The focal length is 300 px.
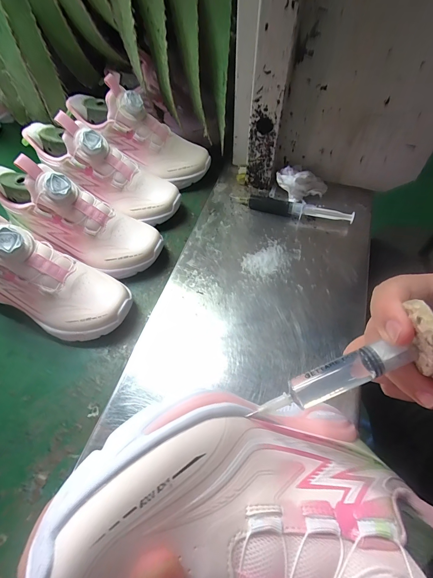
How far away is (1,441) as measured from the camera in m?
0.310

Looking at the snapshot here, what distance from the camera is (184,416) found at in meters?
0.145

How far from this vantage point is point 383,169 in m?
0.414

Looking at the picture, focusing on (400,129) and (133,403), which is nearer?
(133,403)

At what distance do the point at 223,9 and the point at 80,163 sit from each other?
249 mm

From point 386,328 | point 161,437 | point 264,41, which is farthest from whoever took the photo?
point 264,41

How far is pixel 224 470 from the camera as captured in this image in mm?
138

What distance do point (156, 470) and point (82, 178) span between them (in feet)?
1.366

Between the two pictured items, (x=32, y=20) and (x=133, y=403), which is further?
(x=32, y=20)

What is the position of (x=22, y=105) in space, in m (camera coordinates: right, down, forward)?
(-0.328, -0.310, 0.508)

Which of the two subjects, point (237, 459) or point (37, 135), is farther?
point (37, 135)

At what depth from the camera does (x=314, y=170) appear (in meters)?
0.452

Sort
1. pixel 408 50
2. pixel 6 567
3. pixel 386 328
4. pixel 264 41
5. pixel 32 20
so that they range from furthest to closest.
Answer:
pixel 32 20, pixel 408 50, pixel 264 41, pixel 6 567, pixel 386 328

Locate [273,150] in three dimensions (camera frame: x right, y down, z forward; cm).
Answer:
(7.6, -18.6, 40.4)

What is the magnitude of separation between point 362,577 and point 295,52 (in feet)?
1.440

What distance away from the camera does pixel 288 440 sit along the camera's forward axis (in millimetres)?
170

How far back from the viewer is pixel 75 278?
0.345 metres

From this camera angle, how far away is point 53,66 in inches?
18.04

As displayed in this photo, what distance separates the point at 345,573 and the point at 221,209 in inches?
15.53

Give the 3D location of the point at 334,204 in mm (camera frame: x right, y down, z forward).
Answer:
(171, -123, 438)

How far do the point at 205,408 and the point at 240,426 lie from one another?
0.022m

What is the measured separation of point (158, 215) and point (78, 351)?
0.214 metres

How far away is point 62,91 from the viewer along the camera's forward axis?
0.486m
